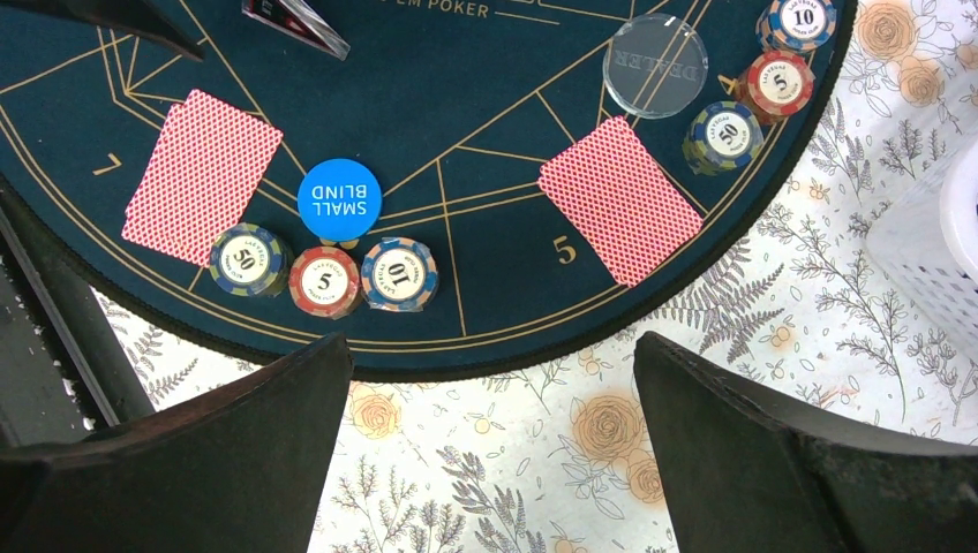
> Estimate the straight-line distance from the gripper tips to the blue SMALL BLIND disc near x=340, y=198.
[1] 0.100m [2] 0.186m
[2] 0.186m
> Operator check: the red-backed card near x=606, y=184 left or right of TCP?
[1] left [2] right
[2] right
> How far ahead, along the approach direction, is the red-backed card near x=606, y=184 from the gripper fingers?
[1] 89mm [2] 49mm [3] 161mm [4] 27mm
[3] 161mm
